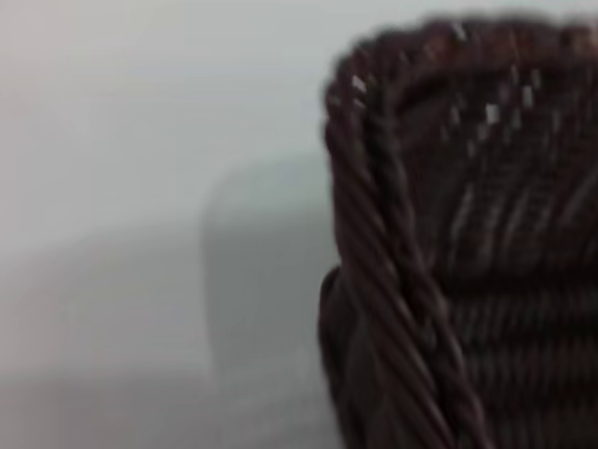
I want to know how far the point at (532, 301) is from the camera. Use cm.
33.8 cm.
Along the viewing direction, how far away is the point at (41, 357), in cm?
30.6 cm.
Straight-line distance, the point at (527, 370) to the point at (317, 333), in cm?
7.6 cm.
